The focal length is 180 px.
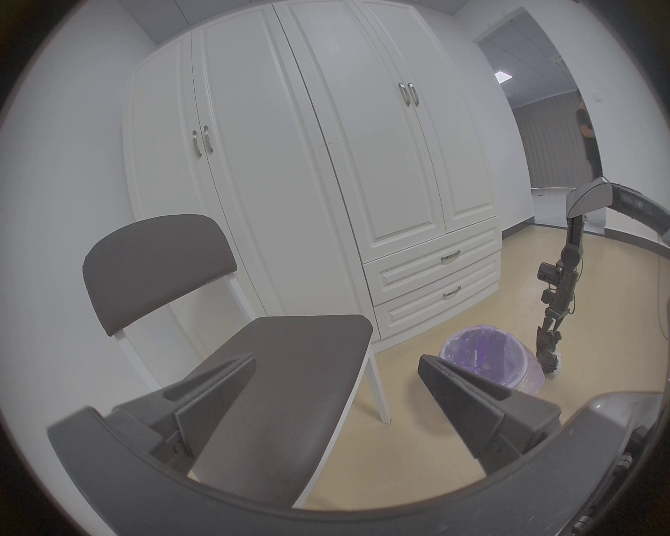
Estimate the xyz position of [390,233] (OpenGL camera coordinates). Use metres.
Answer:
(0.206, 0.133, -0.652)

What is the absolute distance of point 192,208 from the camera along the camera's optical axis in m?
0.51

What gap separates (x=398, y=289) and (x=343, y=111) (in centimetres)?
70.5

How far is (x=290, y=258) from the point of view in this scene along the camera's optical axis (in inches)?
24.25

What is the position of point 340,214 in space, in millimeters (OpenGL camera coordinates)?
(18, 186, -605)

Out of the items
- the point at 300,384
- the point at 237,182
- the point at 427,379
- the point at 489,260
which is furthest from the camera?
the point at 489,260

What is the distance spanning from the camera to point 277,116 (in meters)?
0.48

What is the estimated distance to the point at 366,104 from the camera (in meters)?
0.51

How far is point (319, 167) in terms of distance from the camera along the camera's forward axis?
553 mm

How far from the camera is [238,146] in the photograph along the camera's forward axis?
1.598ft

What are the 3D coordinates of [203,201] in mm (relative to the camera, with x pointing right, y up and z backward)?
(-449, 231, -513)

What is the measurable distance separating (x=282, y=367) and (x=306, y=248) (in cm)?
41.2

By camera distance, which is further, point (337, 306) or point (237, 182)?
point (337, 306)

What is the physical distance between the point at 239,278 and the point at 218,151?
0.45 meters

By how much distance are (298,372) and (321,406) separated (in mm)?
80

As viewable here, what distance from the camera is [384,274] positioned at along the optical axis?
0.69m

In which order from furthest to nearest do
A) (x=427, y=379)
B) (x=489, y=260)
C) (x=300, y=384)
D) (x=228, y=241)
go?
(x=489, y=260), (x=228, y=241), (x=300, y=384), (x=427, y=379)

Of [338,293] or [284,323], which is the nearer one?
[284,323]

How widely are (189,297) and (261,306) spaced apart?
0.976 ft

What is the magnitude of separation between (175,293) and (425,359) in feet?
1.63

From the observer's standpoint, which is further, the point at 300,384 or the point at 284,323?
the point at 284,323

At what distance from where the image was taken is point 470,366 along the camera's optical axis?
16.35 inches

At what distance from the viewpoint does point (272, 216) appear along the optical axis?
1.870 ft
